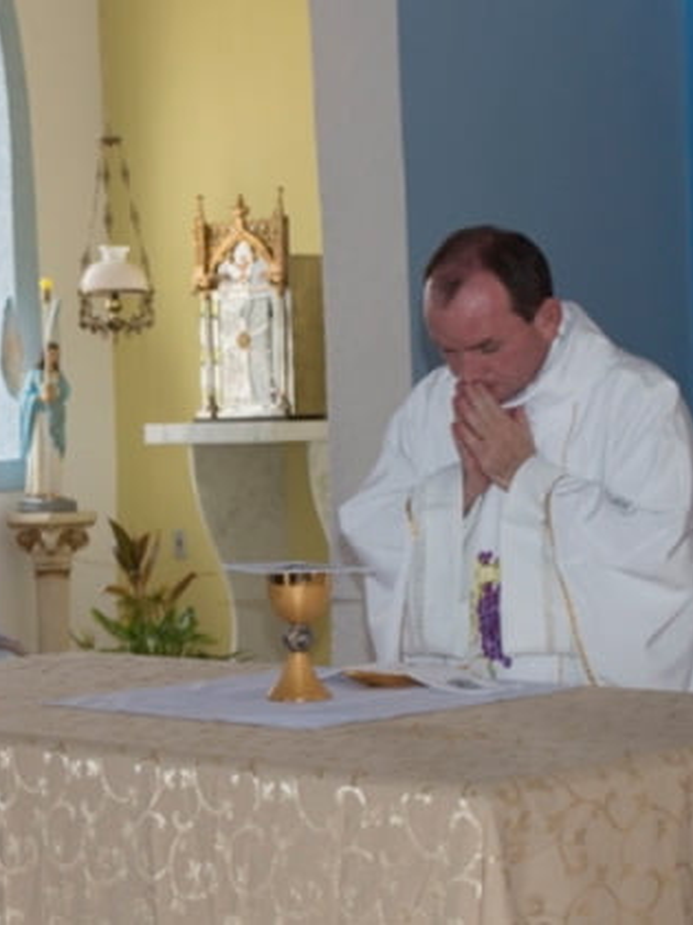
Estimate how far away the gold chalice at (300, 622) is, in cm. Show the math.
Edge pixels: (298, 571), (300, 703)
True size ≈ 17.8 cm
Apparent size = √((300 − 298)² + (703 − 571)²) = 132 px
Focal length ≈ 2220 px
Depth = focal length × true size / apparent size = 2220 × 17.8 / 132 = 299.4 cm
